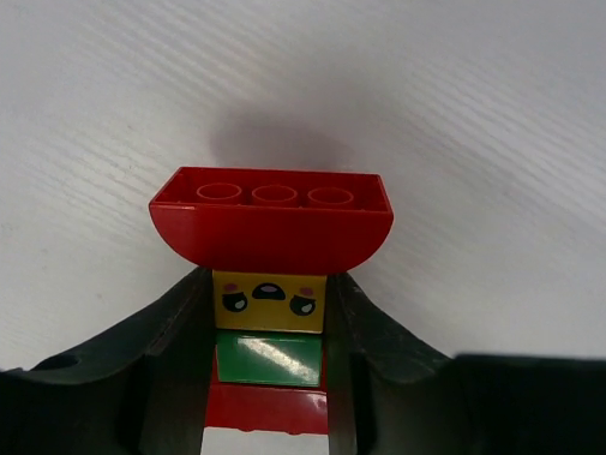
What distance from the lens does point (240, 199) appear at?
0.416ft

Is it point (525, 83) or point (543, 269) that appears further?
point (543, 269)

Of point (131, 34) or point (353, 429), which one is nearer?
point (353, 429)

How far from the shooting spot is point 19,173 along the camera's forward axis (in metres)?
0.166

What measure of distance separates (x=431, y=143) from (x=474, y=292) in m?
0.063

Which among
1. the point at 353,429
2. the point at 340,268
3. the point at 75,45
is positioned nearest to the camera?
the point at 353,429

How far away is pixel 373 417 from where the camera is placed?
0.185 ft

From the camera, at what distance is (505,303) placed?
18.6 cm

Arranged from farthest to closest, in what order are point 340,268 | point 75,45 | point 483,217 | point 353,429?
point 483,217
point 75,45
point 340,268
point 353,429

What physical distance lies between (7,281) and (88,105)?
0.273ft

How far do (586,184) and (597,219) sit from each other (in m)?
0.015

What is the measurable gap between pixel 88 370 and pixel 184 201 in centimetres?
7.0

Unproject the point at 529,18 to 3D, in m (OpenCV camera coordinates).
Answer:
(0.070, -0.064, 0.145)

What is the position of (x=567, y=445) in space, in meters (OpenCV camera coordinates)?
(0.017, 0.014, 0.031)

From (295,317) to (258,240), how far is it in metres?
0.027

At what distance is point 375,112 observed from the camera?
0.514 ft

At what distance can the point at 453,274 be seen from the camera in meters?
0.181

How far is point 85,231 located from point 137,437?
124mm

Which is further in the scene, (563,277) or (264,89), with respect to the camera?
(563,277)

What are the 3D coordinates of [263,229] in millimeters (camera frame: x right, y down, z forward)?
(-10, 1, 120)

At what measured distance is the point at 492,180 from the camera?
16.6cm

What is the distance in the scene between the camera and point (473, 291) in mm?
184

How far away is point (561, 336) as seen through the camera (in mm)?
192
